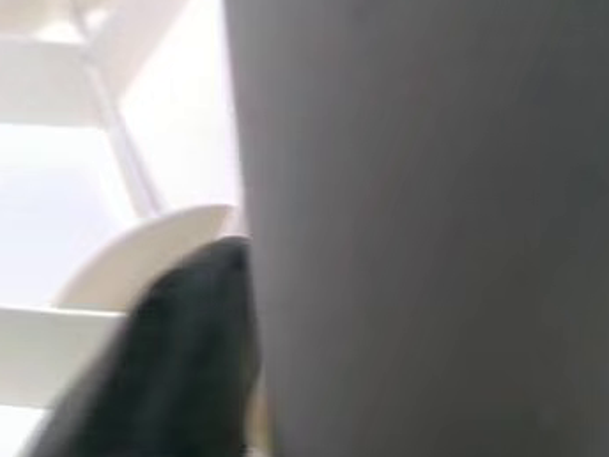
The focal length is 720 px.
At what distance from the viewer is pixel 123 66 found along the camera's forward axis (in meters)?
0.249

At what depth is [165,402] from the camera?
0.064 meters

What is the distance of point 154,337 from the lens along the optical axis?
0.070 m

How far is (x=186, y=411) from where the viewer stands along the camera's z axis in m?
0.064

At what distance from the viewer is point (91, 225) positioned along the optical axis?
19.9cm

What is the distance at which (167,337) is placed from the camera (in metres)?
0.070

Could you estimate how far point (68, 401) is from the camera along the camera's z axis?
0.067 meters

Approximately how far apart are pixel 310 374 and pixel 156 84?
204 millimetres

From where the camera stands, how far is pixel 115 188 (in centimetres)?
20.7

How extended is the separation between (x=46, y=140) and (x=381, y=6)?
0.670 ft

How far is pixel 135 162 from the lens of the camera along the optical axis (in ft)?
0.676

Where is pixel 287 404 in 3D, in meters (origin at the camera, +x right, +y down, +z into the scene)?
(-0.001, 0.015, 0.063)

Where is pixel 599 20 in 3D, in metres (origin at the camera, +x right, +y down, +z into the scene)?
(0.018, -0.013, 0.041)

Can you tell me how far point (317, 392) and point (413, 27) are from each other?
3.0cm

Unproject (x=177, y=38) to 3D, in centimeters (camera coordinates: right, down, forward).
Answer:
(-4.8, -7.3, 27.2)
